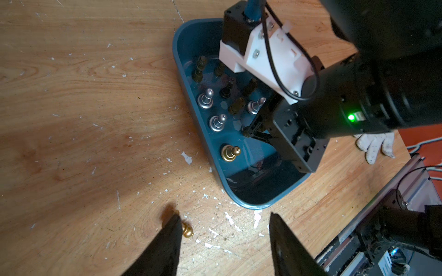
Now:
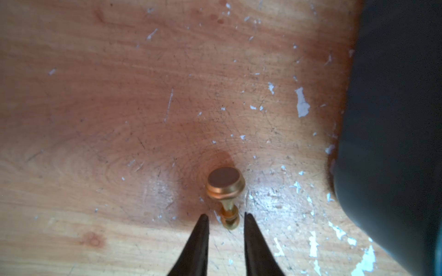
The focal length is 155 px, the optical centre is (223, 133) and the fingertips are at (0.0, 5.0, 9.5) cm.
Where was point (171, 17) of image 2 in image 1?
[101, 157]
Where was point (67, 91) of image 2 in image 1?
[48, 231]
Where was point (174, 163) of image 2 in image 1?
[135, 227]
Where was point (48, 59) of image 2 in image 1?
[28, 220]
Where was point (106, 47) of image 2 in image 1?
[68, 191]
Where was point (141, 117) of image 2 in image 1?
[104, 215]
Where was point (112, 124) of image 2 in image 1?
[86, 231]
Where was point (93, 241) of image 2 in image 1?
out of view
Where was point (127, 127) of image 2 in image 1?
[97, 226]
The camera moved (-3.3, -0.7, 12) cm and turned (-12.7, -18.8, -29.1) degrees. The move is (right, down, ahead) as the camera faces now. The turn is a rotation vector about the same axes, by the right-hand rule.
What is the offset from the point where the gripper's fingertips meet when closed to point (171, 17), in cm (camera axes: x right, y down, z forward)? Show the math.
Match in image 1: (101, 157)
Lens distortion: small, but non-square pixels can throw off triangulation
Estimated depth ~ 9.8 cm
Right of the camera ~ -3.3 cm
Down from the camera ~ -6.9 cm
From the fingertips = (right, down, depth) - fingertips = (-3.3, -6.9, 9.8) - (0.0, 5.0, 9.5) = (-3.3, -11.9, 0.3) cm
Between the fingers? no
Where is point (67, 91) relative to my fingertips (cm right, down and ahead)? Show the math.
Match in image 1: (48, 231)
Lens distortion: small
Without the rotation = (48, 231) rotated by (12.7, 18.8, 29.1) degrees = (129, 115)
Parallax in x = 129 - 67 = 62 px
Pixels from centre = 129 - 223 = -94 px
Depth = (focal length * move right - pixels from centre * move ahead) / parallax = (155 * (-3.3) - (-94) * 12) / 62 = (-511.5 - (-1128)) / 62 = 616.5 / 62 = 9.9 cm
Right of the camera = (x - centre x) * depth / focal length = (67 - 223) * 9.9 / 155 = -10.0 cm
Down from the camera = (y - centre y) * depth / focal length = (91 - 133) * 9.9 / 155 = -2.7 cm
From the fingertips = (right, down, depth) - fingertips = (-10.0, -2.7, 9.9) - (0.0, 5.0, 9.5) = (-10.0, -7.7, 0.4) cm
Between the fingers? no
